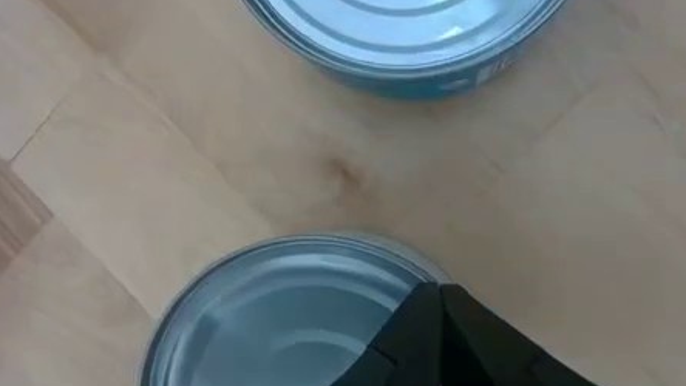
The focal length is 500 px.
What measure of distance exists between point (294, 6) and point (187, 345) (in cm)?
8.2

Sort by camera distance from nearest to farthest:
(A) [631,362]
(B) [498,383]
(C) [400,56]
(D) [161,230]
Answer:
(B) [498,383] < (C) [400,56] < (A) [631,362] < (D) [161,230]

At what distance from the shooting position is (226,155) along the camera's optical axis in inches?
5.85

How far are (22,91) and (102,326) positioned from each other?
75 millimetres

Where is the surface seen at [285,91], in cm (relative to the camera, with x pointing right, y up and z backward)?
(-1.6, 2.8, -14.4)

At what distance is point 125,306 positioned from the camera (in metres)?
0.157

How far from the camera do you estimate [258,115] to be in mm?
146

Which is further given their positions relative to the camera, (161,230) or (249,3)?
(161,230)

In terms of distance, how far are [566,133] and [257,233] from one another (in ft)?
0.297

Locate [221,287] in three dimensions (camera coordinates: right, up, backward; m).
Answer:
(-0.028, -0.023, -0.121)

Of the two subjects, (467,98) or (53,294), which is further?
(53,294)

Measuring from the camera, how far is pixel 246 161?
0.147 metres

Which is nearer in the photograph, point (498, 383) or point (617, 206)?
point (498, 383)

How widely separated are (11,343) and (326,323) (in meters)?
0.112

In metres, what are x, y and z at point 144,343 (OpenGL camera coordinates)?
(-0.060, -0.046, -0.157)

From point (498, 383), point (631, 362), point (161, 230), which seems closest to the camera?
point (498, 383)

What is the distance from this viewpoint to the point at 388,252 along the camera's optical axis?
115 millimetres

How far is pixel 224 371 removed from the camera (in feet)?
0.405

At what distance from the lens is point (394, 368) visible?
0.215ft

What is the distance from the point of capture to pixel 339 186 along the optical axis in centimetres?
14.2

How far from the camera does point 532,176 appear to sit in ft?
0.430

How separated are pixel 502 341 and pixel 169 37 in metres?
0.126

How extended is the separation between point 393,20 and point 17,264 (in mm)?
138
